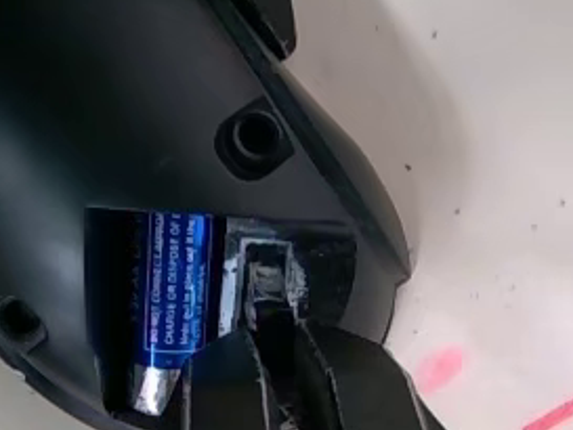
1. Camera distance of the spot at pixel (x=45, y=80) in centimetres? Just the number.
10.2
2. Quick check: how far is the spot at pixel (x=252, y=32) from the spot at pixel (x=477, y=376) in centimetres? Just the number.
6.4
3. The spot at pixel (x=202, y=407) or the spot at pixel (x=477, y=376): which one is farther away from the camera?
spot at pixel (x=477, y=376)
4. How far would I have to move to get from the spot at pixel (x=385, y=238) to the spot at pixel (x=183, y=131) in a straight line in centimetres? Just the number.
3.2
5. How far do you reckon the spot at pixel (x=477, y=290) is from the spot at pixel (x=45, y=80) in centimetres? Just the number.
7.1
